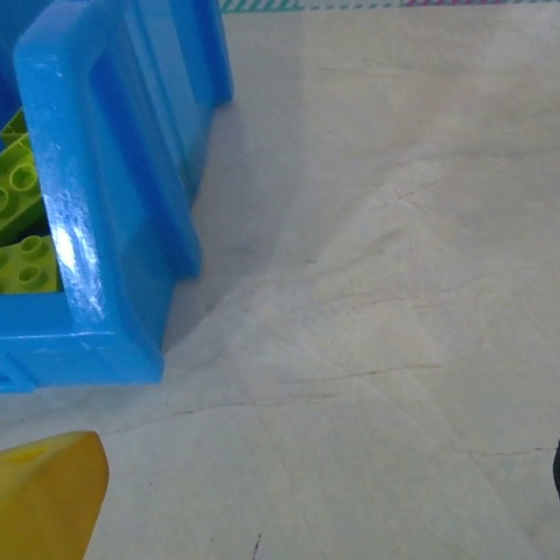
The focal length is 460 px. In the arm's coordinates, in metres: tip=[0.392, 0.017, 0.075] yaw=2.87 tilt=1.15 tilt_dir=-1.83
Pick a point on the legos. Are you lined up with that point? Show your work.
Legos: pixel (4, 210)
Where the gripper would land if lowered straight down: (335, 523)
Error right in the image ≈ -0.143 m
Error up in the image ≈ 0.118 m
Image right, in the arm's axes = (cos(yaw), sin(yaw)) = (cos(2.87), sin(2.87)) = (-0.963, 0.268)
Image up, in the arm's axes = (-sin(yaw), cos(yaw)) = (-0.268, -0.963)
Move = error right × image right + error up × image up = -0.143 × (-0.963, 0.268) + 0.118 × (-0.268, -0.963) = (0.106, -0.152) m
Target = tip + move = (0.392, 0.017) + (0.106, -0.152) = (0.498, -0.135) m
Distance to move = √(0.106² + (-0.152)²) = 0.185 m
Lined up (within 0.02 m)? 0.185 ≥ 0.02, so no
